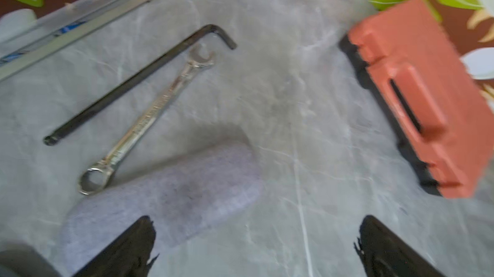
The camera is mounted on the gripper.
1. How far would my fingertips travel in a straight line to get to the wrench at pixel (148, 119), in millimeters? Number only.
160
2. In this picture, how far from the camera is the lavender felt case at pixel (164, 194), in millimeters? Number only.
168
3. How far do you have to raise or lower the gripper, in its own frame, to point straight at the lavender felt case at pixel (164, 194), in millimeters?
down 44
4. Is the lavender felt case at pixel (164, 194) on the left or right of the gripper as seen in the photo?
left
